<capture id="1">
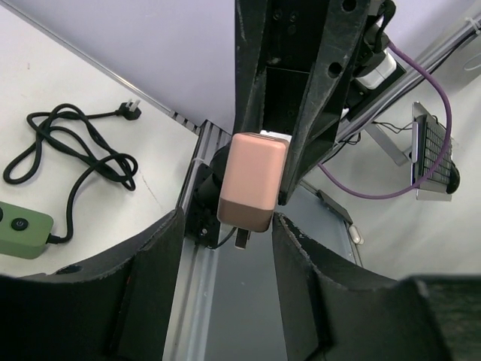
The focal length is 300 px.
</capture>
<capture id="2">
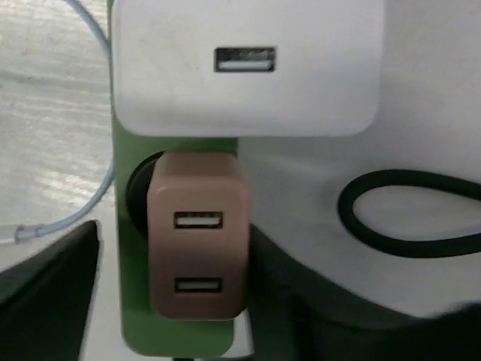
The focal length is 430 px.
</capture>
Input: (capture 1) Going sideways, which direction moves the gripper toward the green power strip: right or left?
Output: left
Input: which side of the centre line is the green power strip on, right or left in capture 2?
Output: left
